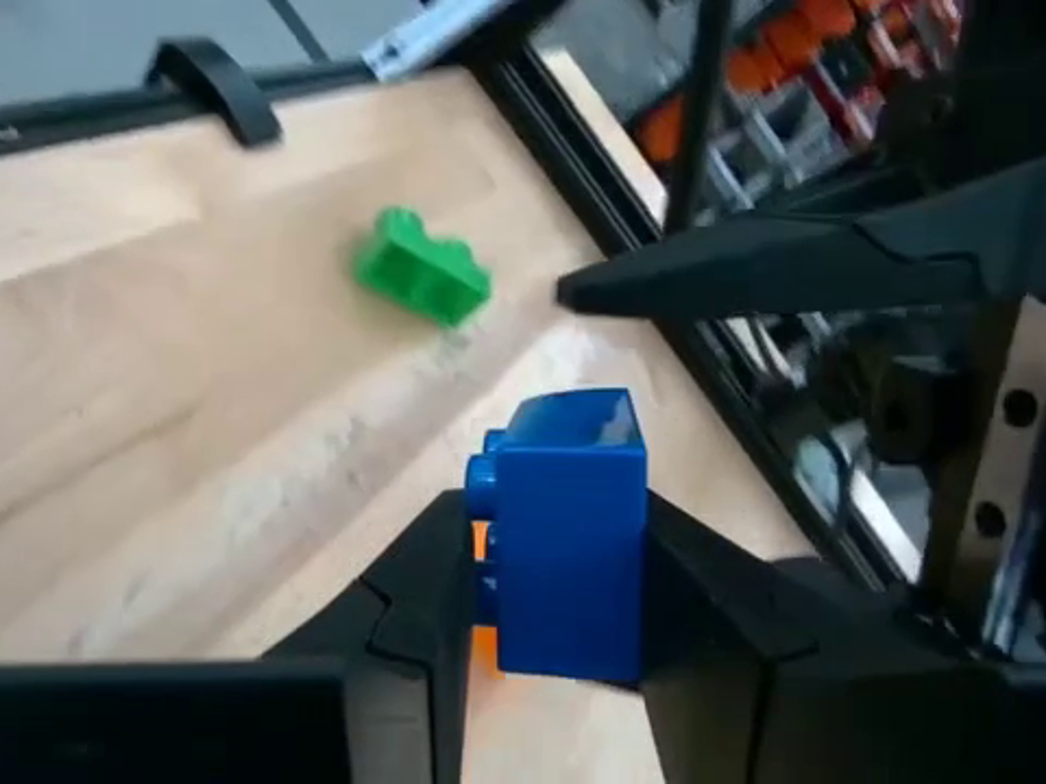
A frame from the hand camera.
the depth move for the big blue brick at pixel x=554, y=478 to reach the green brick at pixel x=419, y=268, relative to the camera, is farther
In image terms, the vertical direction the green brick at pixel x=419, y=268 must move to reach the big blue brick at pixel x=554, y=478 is down.
